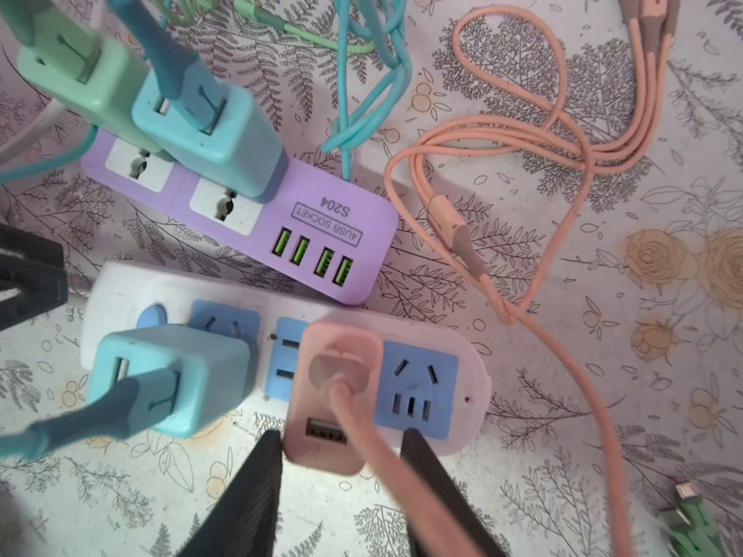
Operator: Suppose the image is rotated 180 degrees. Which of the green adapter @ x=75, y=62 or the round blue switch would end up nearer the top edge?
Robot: The round blue switch
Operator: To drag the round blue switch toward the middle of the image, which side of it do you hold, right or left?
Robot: Right
